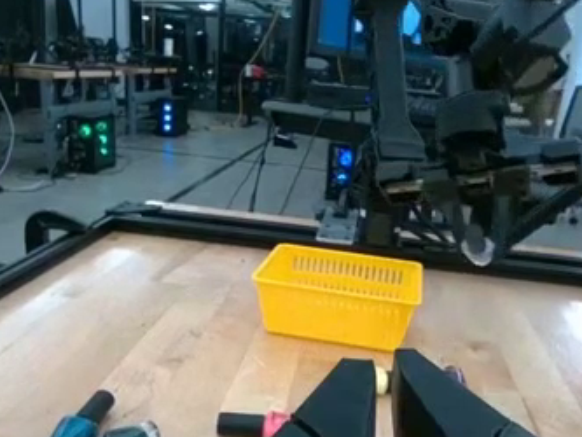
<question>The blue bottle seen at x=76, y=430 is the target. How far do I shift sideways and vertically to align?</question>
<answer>It needs 6.6 in left and 6.2 in down.</answer>
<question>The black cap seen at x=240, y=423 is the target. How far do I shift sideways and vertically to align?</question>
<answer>It needs 2.7 in left and 6.7 in down.</answer>
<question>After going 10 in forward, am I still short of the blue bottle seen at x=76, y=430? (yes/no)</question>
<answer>No.</answer>
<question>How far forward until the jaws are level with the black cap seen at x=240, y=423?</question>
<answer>8.8 in or so.</answer>
